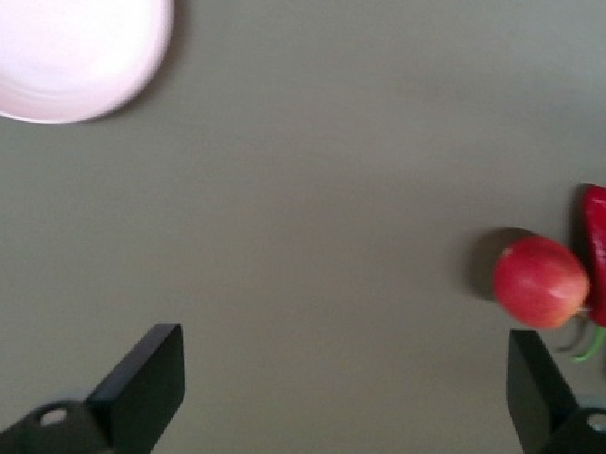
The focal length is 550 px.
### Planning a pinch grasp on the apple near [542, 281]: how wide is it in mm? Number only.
76

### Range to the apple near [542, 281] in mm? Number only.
455

